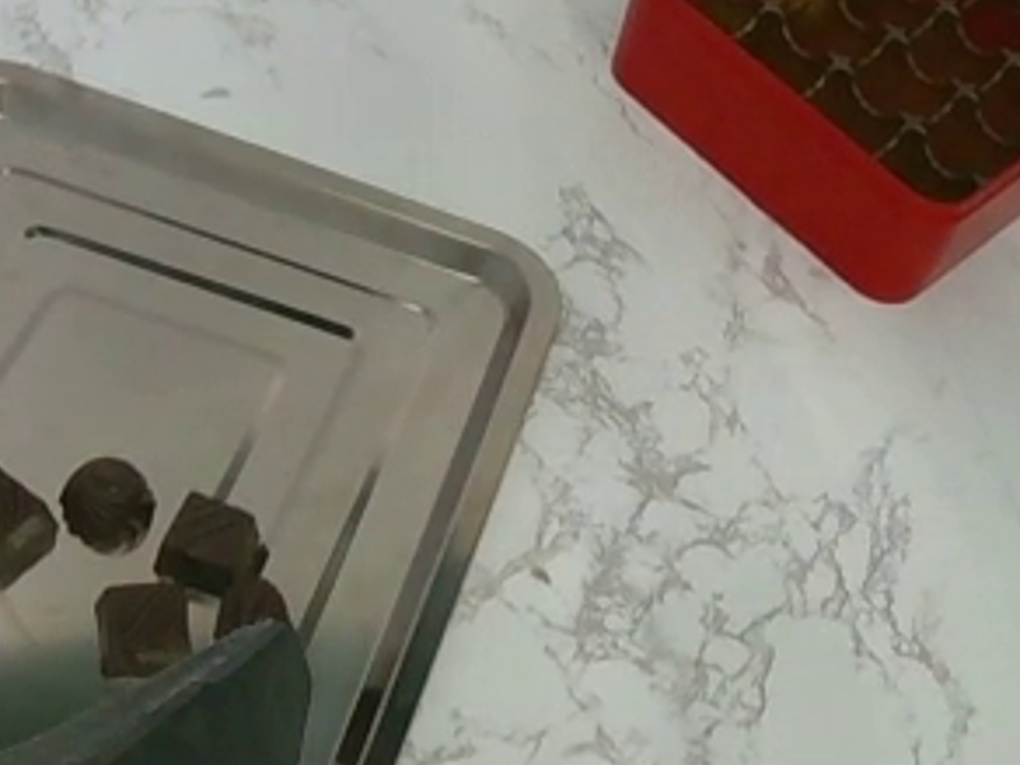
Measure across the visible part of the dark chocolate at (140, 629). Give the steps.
Actual size ≈ 2.5 cm
Opposite edges: (100, 633), (187, 626)
Apparent size = √((187 − 100)² + (633 − 626)²) = 87 px
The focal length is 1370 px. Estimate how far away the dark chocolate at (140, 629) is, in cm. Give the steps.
Depth = focal length × actual size / apparent size = 1370 × 2.5 / 87 = 39.4 cm
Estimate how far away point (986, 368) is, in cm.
59.6
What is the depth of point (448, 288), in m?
0.536
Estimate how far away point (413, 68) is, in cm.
59.9
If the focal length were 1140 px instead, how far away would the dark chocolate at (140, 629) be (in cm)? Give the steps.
Depth = focal length × actual size / apparent size = 1140 × 2.5 / 87 = 32.8 cm
